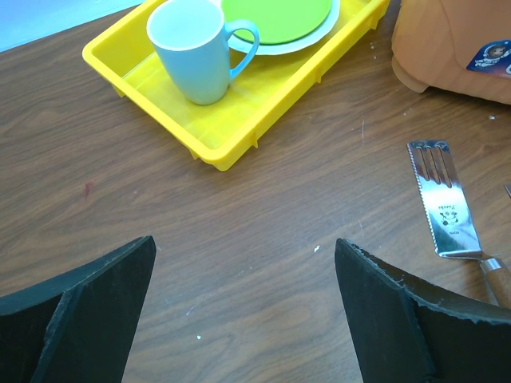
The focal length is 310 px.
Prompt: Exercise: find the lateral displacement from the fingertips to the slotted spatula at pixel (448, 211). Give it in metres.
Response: 0.215 metres right

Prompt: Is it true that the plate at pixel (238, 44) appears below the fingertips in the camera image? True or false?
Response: False

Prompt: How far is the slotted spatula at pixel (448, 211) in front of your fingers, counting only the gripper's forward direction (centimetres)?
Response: 12.9 centimetres

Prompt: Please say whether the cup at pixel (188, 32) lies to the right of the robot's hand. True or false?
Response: False

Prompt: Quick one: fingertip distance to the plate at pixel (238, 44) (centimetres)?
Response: 33.2 centimetres

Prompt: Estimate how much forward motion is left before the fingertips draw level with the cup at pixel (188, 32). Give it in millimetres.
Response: 287 millimetres

